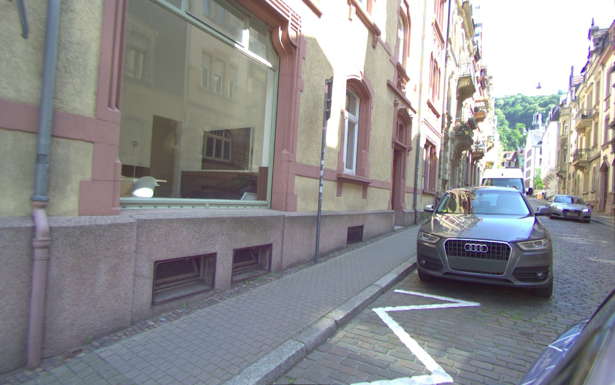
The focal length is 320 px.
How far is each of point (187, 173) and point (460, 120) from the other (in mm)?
18953

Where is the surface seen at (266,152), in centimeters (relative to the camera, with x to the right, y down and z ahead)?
(-65, -61, 555)

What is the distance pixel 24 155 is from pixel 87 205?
0.58 m

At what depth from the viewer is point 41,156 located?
96.5 inches

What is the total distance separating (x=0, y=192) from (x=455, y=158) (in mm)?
20737

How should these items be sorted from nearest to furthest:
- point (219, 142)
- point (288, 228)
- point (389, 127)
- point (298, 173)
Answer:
point (288, 228)
point (298, 173)
point (219, 142)
point (389, 127)

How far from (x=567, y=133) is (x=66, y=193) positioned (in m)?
51.2

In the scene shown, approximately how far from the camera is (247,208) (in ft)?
15.4

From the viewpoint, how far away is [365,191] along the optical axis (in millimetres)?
8129

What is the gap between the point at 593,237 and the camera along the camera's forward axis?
35.6 feet

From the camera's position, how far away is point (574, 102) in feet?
122

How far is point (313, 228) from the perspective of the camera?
5781 mm

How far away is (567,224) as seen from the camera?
14957 millimetres

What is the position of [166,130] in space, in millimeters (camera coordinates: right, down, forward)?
(-4447, -1823, 10315)

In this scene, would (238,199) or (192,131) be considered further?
(192,131)

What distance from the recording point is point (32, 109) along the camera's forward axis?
244cm

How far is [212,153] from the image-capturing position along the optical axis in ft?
26.4

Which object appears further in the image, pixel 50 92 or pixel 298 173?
pixel 298 173

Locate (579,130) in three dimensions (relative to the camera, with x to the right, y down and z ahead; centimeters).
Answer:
(3046, -614, 3504)

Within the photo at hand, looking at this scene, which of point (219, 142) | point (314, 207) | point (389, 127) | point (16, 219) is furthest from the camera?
point (389, 127)

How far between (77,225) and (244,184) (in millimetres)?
4832

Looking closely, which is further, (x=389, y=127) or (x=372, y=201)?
(x=389, y=127)

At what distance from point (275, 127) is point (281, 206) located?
129 cm
